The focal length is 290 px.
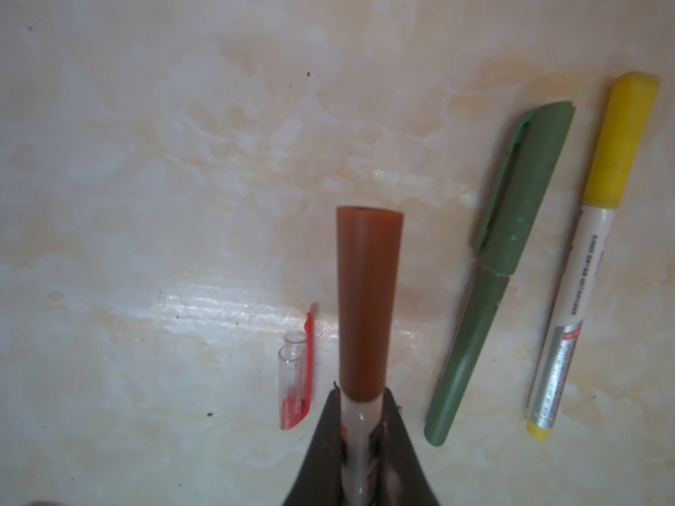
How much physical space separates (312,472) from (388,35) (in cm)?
11.9

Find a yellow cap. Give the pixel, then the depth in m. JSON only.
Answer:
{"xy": [620, 139], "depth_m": 0.091}

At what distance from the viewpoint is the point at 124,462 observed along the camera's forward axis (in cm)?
15.1

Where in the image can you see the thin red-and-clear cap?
[296, 385]

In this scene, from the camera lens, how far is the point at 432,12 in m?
0.091

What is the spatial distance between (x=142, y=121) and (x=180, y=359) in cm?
9.1

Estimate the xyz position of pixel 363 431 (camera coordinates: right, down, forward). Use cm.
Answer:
(0.7, 4.0, 7.1)

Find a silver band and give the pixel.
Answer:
[568, 334]

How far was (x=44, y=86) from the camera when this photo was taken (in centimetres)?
10.4

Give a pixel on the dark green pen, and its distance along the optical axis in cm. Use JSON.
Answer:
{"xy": [465, 364], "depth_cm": 11.9}

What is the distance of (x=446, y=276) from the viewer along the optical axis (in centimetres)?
11.8

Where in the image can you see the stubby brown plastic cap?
(370, 301)

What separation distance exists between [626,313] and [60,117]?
235 mm

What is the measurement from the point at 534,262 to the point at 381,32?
0.103 meters

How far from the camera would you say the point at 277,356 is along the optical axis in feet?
0.431

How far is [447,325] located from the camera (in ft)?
0.410

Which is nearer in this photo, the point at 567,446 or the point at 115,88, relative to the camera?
the point at 115,88

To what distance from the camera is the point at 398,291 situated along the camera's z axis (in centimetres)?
12.1

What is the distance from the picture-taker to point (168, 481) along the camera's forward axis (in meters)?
0.154

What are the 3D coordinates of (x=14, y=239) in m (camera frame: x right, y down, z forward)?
(-0.122, -0.005, 0.120)

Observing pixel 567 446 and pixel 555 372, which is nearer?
pixel 555 372

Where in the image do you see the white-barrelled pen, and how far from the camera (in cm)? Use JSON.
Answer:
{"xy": [357, 418], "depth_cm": 7.0}

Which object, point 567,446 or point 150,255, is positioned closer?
point 150,255
